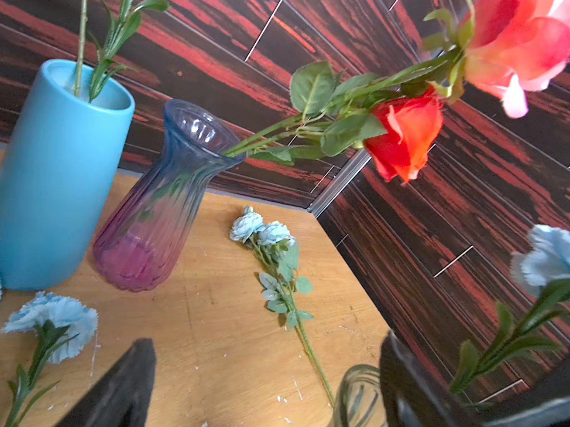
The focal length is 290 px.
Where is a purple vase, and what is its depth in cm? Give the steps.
Position in the image: (138, 245)
Edges: (123, 289), (212, 115)
Span in pixels = sqrt((212 - 123)^2 + (289 - 115)^2) = 195 px
True span ≈ 22.7 cm
Distance from the camera = focal length * true span / span in pixels = 290 * 22.7 / 195 = 33.8 cm
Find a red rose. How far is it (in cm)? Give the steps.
Position in the image: (411, 117)
Edges: (395, 99), (417, 175)
Span in pixels = sqrt((417 - 395)^2 + (175 - 99)^2) = 79 px
True span ≈ 5.7 cm
Distance from the camera = focal length * true span / span in pixels = 290 * 5.7 / 79 = 20.9 cm
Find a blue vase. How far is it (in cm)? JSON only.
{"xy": [50, 189], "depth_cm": 25.0}
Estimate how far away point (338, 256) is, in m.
0.81
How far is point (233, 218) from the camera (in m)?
0.63
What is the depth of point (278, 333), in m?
0.47
